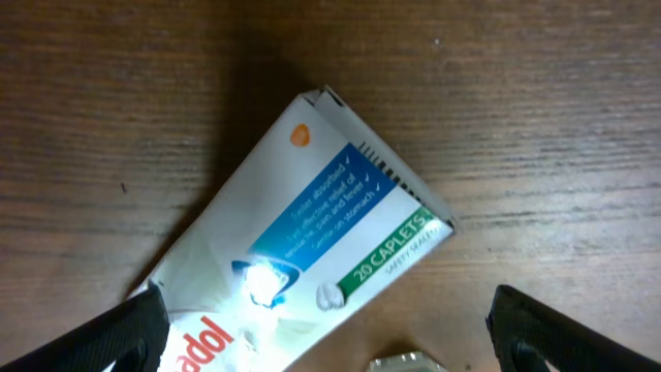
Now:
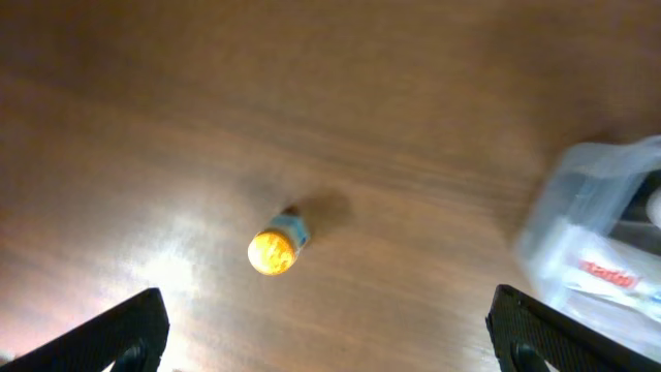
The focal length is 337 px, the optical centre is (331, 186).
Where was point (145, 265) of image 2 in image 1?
out of view
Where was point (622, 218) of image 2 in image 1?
out of view
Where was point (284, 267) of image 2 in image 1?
out of view
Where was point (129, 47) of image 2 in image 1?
out of view
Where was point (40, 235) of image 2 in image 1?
out of view
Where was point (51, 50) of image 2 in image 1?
out of view
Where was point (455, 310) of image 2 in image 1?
out of view
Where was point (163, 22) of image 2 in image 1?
out of view
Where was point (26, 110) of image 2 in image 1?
out of view
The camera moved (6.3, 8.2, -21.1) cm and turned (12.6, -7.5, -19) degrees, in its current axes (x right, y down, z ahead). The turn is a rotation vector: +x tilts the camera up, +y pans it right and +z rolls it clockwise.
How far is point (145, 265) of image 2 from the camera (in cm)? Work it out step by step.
In image 1: out of view, so can't triangulate
Depth by eye ~ 37.9 cm
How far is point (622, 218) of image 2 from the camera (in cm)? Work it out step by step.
In image 1: out of view, so can't triangulate
Depth by eye ~ 26.8 cm
